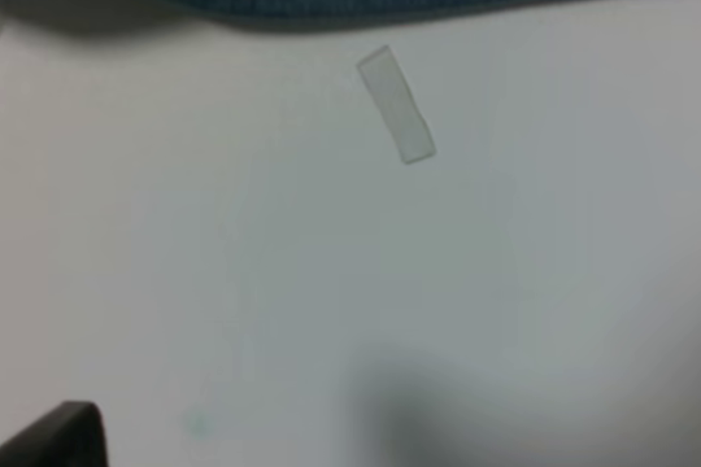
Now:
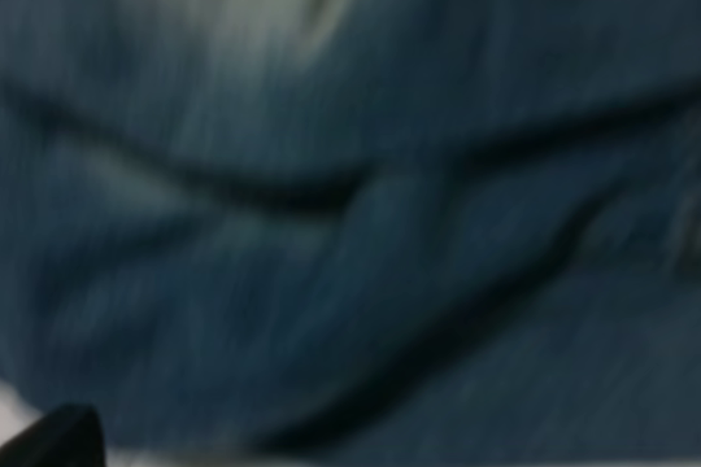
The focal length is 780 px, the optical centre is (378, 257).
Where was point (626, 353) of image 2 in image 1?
out of view
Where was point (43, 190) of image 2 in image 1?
out of view
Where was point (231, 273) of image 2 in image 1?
out of view
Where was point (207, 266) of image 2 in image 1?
out of view
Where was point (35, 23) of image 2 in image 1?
out of view
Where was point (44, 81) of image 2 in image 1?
out of view
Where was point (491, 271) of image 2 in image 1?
out of view
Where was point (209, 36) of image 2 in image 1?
out of view
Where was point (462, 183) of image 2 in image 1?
out of view
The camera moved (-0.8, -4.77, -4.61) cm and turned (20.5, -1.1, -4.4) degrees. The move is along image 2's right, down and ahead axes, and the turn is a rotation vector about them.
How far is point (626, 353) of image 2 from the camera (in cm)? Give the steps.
Same point in image 1: out of view, so can't triangulate
Depth by eye ≈ 24.4 cm
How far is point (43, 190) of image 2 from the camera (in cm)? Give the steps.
Same point in image 1: out of view, so can't triangulate
Depth by eye ≈ 23.7 cm
